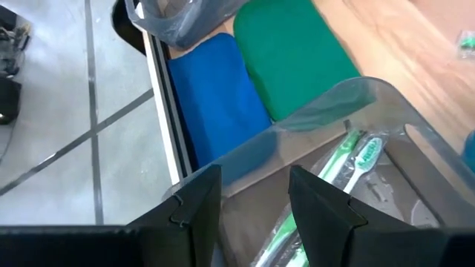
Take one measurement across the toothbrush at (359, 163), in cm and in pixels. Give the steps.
Actual size ≈ 1.6 cm
Edge pixels: (354, 159), (369, 170)
Apparent size = √((369 - 354)² + (170 - 159)²) = 19 px
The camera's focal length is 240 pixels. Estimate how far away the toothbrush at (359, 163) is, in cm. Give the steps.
Depth = focal length · actual size / apparent size = 240 · 1.6 / 19 = 20.2 cm
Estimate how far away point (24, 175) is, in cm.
222.8
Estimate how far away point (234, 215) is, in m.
0.256
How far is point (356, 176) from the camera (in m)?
0.208
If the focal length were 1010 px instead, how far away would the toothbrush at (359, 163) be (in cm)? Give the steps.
Depth = focal length · actual size / apparent size = 1010 · 1.6 / 19 = 85.1 cm
